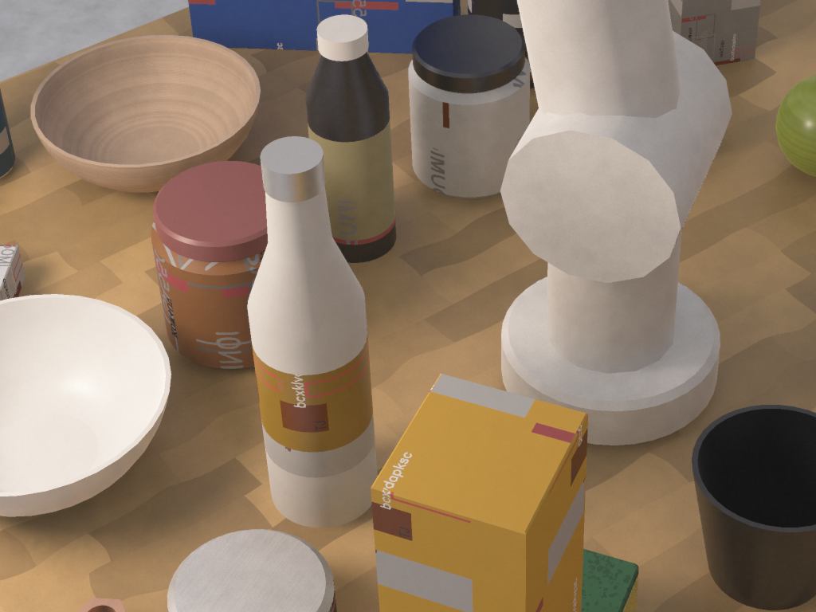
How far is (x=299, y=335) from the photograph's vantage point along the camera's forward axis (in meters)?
0.917

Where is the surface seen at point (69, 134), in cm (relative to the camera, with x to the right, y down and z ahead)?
(-23.2, -11.8, 126.6)

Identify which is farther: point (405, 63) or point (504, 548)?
point (405, 63)

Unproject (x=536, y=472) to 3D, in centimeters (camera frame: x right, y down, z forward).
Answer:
(5.2, 6.7, 74.7)

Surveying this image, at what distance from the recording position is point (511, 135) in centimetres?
119.3

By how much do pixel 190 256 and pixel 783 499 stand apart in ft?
1.168

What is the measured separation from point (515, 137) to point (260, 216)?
0.216m

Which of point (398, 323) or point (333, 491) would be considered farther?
point (398, 323)

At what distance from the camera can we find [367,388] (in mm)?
969

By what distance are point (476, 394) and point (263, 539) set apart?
0.724 ft

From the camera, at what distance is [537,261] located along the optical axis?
3.844 ft

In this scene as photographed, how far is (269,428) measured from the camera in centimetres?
97.5

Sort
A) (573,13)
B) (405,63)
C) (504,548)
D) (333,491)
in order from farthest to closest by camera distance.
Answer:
(405,63)
(333,491)
(573,13)
(504,548)

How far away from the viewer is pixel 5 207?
1235 millimetres

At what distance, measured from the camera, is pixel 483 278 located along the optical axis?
3.810 ft

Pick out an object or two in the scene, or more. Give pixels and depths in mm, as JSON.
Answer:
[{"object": "cup", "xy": [763, 489], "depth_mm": 985}, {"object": "bowl", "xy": [146, 110], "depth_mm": 1300}]

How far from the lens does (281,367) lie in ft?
3.064

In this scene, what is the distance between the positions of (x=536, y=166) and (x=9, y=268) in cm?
37.5
